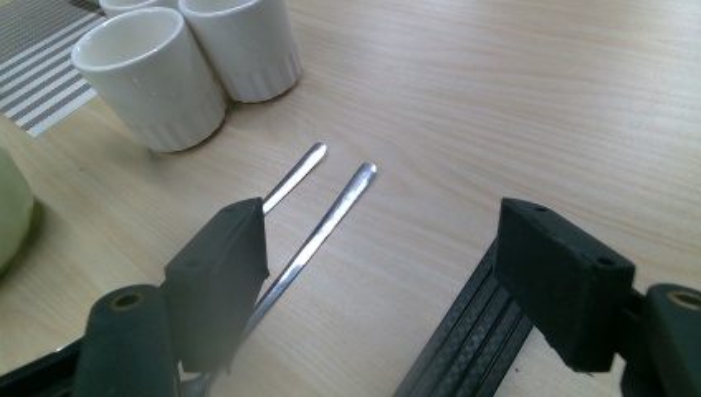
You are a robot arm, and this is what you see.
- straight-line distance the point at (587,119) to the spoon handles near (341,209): 15.2 centimeters
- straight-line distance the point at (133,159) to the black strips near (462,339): 23.0 centimeters
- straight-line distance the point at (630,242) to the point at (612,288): 12.5 centimeters
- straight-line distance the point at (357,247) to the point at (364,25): 20.6 centimeters
